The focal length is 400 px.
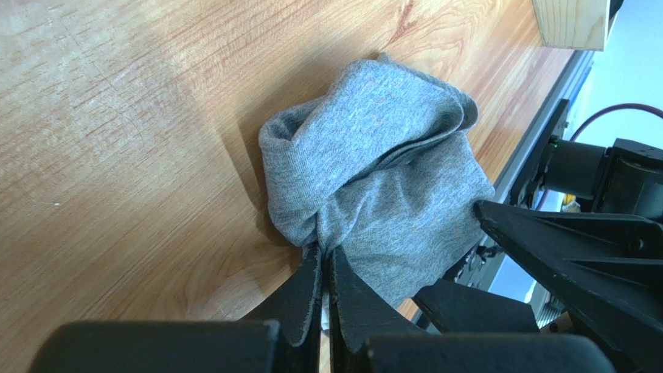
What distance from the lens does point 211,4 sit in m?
0.10

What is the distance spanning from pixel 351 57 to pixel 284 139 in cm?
4.7

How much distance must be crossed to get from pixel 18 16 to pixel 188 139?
0.04 meters

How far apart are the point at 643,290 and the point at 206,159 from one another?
0.567 feet

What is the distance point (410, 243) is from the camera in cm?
15.6

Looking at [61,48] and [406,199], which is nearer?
[61,48]

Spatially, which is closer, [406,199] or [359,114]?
[359,114]

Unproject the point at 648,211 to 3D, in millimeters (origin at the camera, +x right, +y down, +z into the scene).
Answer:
(316, 25, 391)

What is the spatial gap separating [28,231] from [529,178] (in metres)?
0.47

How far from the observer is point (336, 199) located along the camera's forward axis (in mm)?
137

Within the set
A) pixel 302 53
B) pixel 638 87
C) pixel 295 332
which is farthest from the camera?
pixel 638 87

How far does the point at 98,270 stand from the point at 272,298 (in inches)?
1.65

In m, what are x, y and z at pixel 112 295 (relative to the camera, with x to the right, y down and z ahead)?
(-0.054, 0.027, 0.096)

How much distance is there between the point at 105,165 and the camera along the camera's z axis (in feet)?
0.28

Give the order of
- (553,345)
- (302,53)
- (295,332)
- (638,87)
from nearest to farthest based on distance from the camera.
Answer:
1. (553,345)
2. (295,332)
3. (302,53)
4. (638,87)

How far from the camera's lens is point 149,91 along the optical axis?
0.297ft

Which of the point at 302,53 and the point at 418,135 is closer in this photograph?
the point at 302,53

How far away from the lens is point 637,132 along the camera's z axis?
617mm

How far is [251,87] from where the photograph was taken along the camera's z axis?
11.4 cm

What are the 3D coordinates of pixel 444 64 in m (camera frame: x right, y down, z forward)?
(0.061, -0.065, 0.214)

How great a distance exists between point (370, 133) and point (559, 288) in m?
0.09

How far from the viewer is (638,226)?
0.17 meters

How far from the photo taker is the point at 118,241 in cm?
9.4
